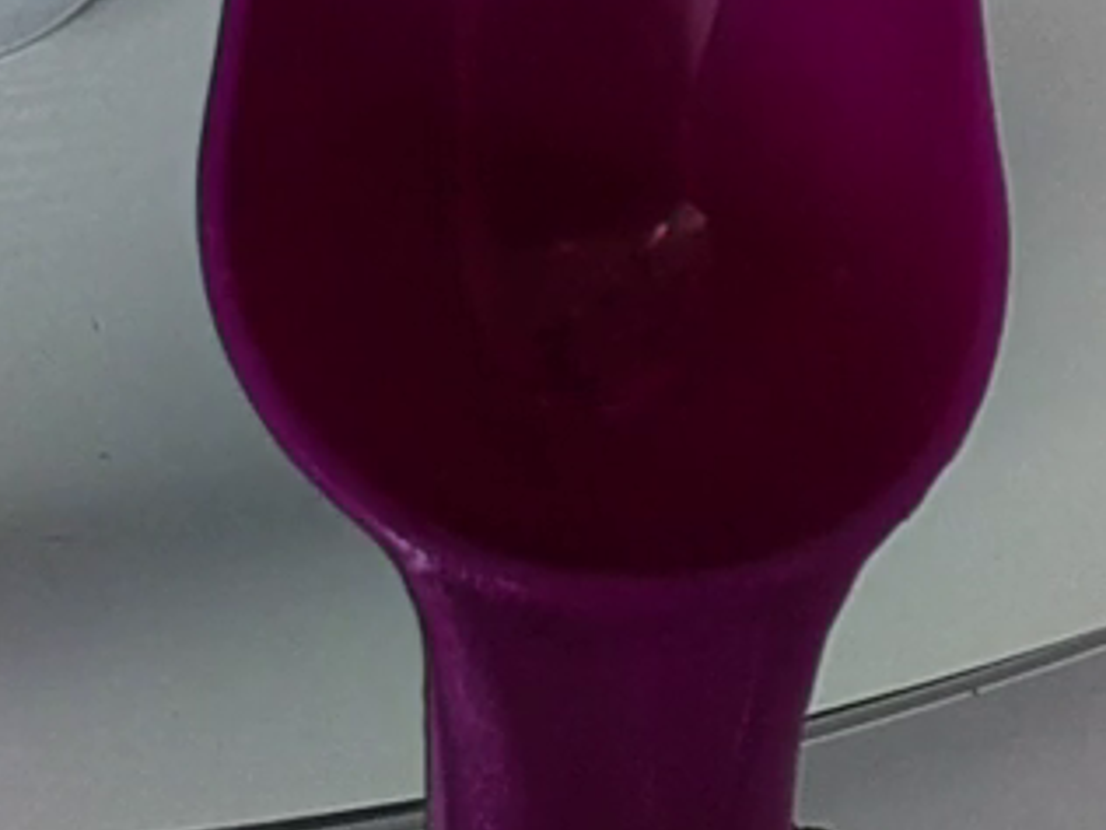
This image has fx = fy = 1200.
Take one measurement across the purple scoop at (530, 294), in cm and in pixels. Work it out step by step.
Actual size ≈ 5.4 cm
Endpoints: (211, 294), (1002, 294)
Size in the image = 1002 - 211 = 791 px
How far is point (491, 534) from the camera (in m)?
0.07
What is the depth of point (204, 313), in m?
0.24
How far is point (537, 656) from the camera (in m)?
0.07
